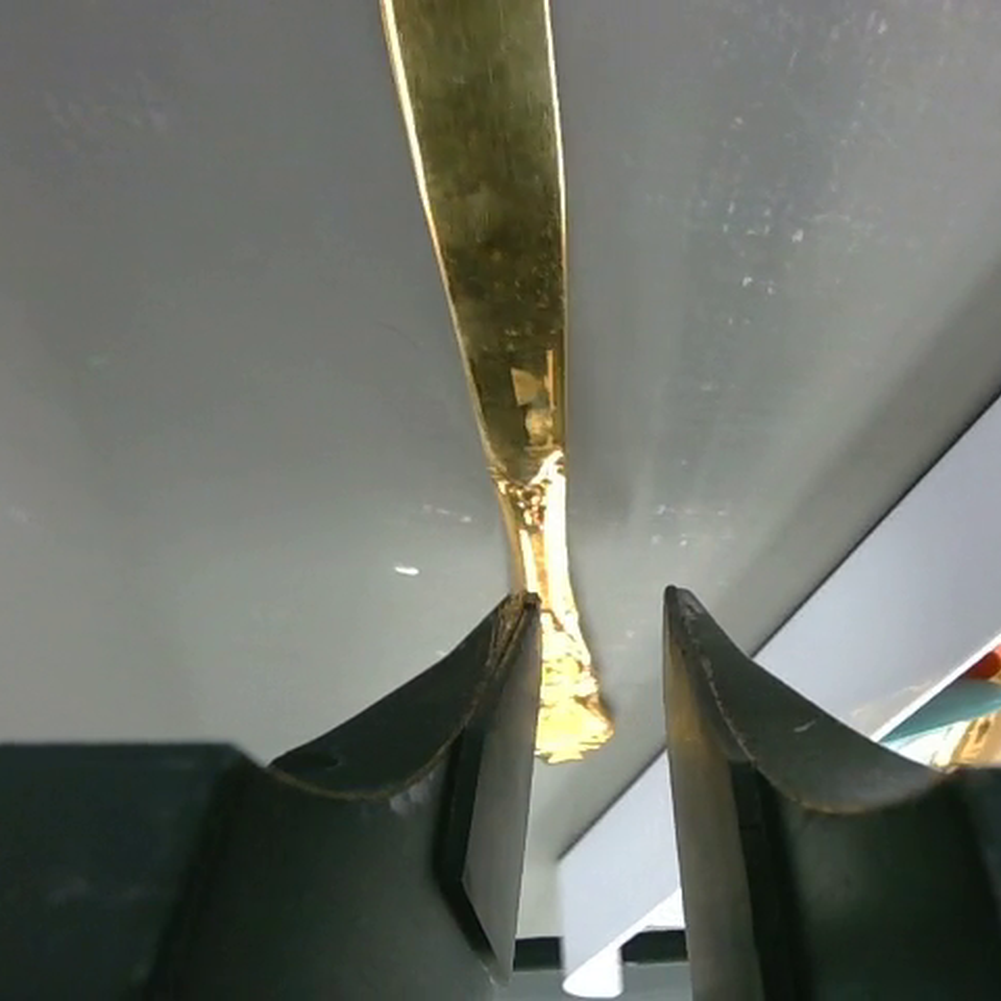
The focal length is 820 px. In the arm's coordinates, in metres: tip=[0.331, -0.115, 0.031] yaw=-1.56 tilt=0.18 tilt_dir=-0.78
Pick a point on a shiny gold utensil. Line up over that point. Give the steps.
Shiny gold utensil: at (472, 61)
Going straight down, the gripper lands at: (586, 538)
Gap right in the picture ≈ -0.012 m
Gap up in the picture ≈ 0.088 m
Picture right, in the arm's axes = (cos(yaw), sin(yaw)) = (cos(-1.56), sin(-1.56)) = (0.011, -1.000)
Picture up, in the arm's axes = (-sin(yaw), cos(yaw)) = (1.000, 0.011)
Move = gap right × picture right + gap up × picture up = -0.012 × (0.011, -1.000) + 0.088 × (1.000, 0.011) = (0.088, 0.013) m
Goal = tip + move = (0.331, -0.115) + (0.088, 0.013) = (0.419, -0.102) m
Length of the move = √(0.088² + 0.013²) = 0.089 m
Lined up already (within 0.02 m)? 0.089 ≥ 0.02, so no
